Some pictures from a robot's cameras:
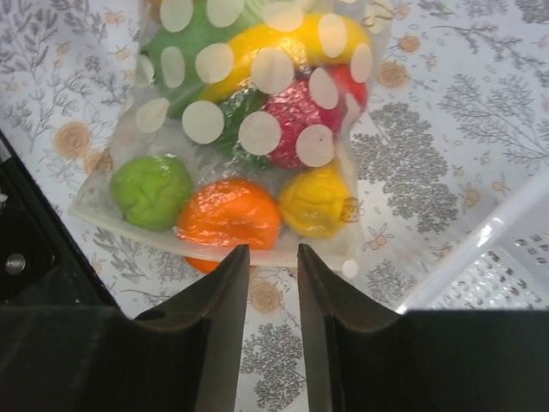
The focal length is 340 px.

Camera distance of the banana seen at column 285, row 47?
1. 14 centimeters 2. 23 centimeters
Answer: 2
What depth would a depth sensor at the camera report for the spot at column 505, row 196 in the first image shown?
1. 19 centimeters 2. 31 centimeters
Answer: 2
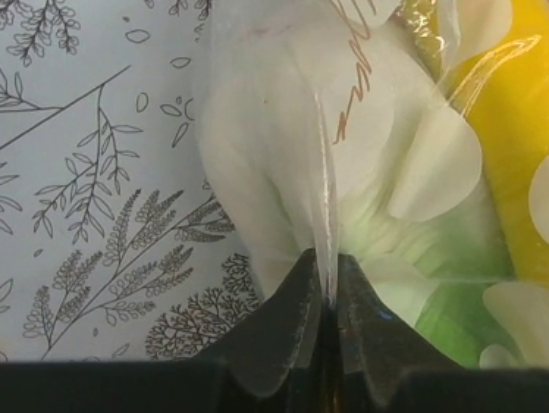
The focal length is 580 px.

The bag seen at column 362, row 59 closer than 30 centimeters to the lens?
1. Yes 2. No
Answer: 1
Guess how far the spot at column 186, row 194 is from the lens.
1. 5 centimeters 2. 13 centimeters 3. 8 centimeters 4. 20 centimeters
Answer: 4
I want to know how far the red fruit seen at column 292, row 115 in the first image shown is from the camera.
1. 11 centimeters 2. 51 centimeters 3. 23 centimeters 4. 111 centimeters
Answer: 3
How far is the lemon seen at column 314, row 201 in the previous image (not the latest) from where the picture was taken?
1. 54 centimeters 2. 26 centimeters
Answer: 2
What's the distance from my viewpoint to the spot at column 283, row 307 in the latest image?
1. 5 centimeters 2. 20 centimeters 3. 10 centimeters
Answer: 3
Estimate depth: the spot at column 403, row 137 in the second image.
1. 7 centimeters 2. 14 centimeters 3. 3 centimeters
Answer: 2
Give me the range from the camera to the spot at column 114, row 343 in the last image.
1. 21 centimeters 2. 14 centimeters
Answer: 1
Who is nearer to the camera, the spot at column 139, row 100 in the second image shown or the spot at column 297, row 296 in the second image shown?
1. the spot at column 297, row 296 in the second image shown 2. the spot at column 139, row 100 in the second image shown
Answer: 1
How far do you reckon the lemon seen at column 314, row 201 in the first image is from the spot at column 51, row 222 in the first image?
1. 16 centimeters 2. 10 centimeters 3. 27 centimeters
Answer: 3
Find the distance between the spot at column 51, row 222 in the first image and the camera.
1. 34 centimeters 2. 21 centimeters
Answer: 1
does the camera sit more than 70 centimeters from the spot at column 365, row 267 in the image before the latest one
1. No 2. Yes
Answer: 1
